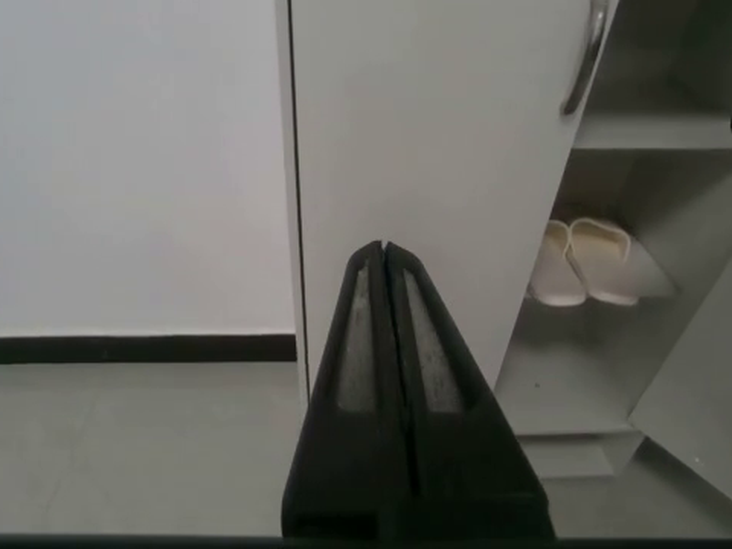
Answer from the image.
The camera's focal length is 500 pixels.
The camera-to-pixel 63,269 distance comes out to seventy-seven centimetres.
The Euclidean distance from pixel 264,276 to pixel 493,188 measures forty-seven centimetres.
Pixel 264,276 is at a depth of eighty centimetres.
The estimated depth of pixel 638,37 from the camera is sixty-two centimetres.
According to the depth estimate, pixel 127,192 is sixty-nine centimetres from the camera.
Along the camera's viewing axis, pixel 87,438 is seventy-nine centimetres out.
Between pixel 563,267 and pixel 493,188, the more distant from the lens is pixel 563,267.
